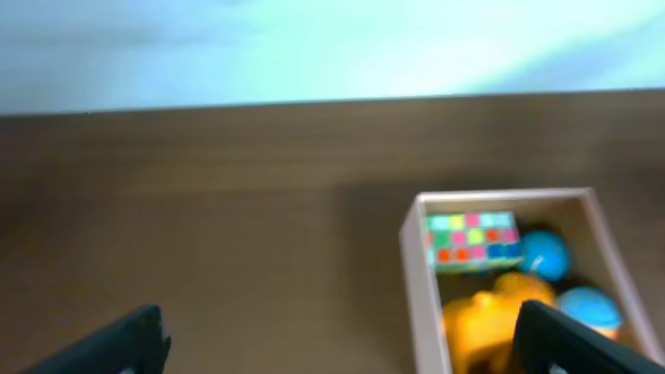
(1) Camera distance of the spot at pixel [536, 68], in centimeters? Roughly is fine.
Solution: 53 cm.
(2) Of the spot at pixel [69, 296] and the spot at pixel [561, 43], which is a longer way from the camera?
Solution: The spot at pixel [561, 43].
(3) How far is the spot at pixel [423, 372] to the spot at pixel [575, 292], in centimeters? Roughly is fine.
Solution: 17 cm.
(4) Estimate the distance between the camera and the spot at pixel [423, 372]. I need it in centimeters. Roughly is fine.
Solution: 36 cm.
(5) Depth to the spot at pixel [575, 292], please. I need it in centimeters. Roughly is fine.
Solution: 35 cm.
(6) In this image, is the spot at pixel [562, 182] over 40 cm away from the camera?
Solution: Yes.
(7) Give the depth of the spot at pixel [424, 199] relative to the camera. I need it in centimeters. Roughly is fine.
Solution: 37 cm.
